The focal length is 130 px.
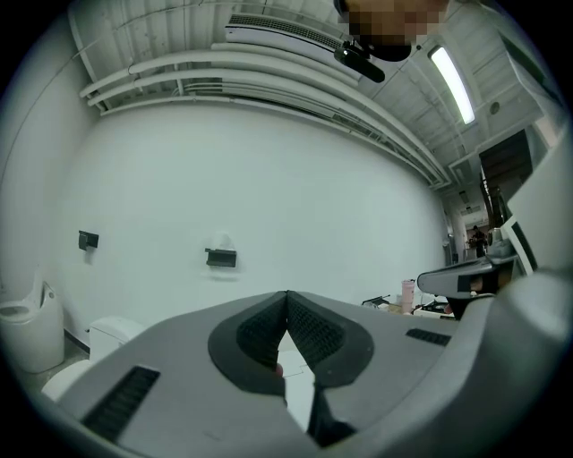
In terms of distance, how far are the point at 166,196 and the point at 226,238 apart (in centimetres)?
54.7

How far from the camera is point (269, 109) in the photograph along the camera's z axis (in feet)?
3.835

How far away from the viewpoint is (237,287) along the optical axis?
2.473ft

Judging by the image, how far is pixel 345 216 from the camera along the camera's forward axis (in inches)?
43.01

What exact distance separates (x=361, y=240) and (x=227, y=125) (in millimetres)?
1571

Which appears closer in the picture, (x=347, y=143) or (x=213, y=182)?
(x=213, y=182)

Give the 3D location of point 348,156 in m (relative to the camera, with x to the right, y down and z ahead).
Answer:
(0.708, -0.792, 1.315)

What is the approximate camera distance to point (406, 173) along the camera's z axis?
173.2 cm

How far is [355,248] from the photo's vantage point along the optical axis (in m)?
1.055

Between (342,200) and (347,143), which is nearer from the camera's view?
(342,200)

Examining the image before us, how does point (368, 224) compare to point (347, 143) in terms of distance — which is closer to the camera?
point (368, 224)

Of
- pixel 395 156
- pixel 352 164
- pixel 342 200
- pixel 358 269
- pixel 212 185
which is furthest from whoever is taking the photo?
pixel 395 156

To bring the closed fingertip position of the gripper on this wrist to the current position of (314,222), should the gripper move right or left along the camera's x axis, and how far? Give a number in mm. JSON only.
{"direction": "right", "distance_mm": 216}

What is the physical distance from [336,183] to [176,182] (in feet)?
4.219

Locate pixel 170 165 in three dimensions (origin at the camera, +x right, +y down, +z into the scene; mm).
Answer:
(-861, -470, 781)

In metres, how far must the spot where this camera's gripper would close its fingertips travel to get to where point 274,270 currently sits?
0.766

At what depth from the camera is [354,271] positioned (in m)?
1.004

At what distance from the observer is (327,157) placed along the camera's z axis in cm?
120.1

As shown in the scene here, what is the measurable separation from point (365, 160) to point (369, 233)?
3.077ft

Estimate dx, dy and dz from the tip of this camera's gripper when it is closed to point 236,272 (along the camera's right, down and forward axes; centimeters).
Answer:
(-30.1, 22.3, 66.3)

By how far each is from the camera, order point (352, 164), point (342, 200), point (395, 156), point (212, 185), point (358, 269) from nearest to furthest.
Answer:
point (212, 185)
point (358, 269)
point (342, 200)
point (352, 164)
point (395, 156)

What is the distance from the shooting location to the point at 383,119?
113.8 centimetres

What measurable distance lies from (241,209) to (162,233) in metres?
0.546

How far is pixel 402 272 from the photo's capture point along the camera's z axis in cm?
118.8

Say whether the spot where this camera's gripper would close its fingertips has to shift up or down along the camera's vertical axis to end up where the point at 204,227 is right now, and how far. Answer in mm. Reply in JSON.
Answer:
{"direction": "up", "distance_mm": 50}

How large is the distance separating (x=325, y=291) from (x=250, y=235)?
660 mm

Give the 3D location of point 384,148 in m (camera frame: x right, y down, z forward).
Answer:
(1.378, -1.086, 1.460)
